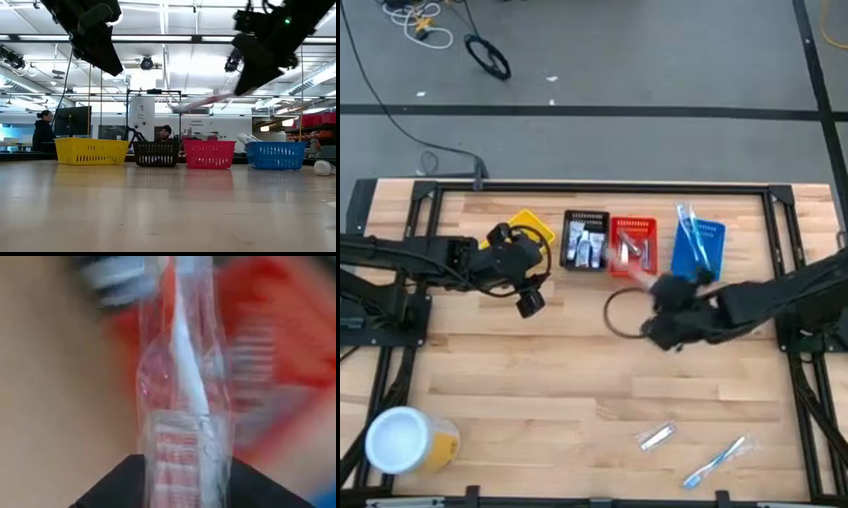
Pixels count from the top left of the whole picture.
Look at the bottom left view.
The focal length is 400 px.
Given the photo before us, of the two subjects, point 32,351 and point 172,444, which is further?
point 32,351

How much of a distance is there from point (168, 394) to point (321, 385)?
0.712ft

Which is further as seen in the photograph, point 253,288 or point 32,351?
point 253,288

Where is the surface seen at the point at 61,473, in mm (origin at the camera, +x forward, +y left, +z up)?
(231, 63, -54)

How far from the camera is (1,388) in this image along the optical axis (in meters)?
0.247

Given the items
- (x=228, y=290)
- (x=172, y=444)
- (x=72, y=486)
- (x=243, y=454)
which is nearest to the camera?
(x=172, y=444)

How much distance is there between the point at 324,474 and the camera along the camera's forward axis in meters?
0.279

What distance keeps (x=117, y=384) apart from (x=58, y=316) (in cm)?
6.6

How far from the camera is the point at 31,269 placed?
11.73 inches

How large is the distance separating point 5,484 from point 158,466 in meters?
0.150

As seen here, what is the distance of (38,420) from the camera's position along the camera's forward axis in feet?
0.797

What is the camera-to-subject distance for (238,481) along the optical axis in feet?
0.290

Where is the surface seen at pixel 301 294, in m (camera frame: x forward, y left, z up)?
(0.318, -0.103, 0.067)

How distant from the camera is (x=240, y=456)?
254 mm

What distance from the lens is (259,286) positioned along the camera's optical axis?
311 millimetres

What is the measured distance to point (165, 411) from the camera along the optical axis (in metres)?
0.112

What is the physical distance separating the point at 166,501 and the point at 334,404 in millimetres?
249
